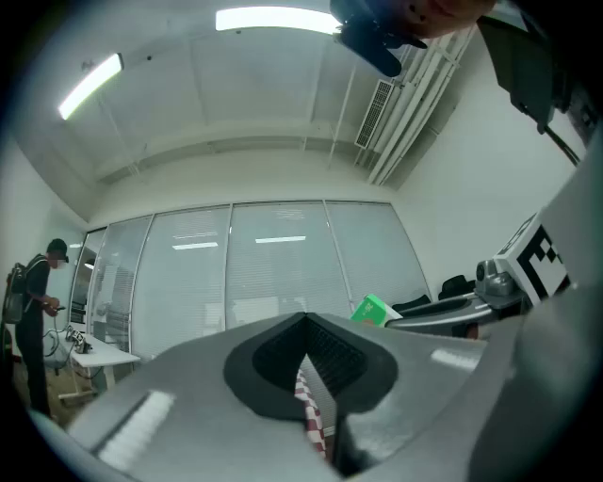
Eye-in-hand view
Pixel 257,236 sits 131 cm from the camera.
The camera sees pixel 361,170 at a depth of 206 cm.
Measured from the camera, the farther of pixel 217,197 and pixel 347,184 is pixel 347,184.
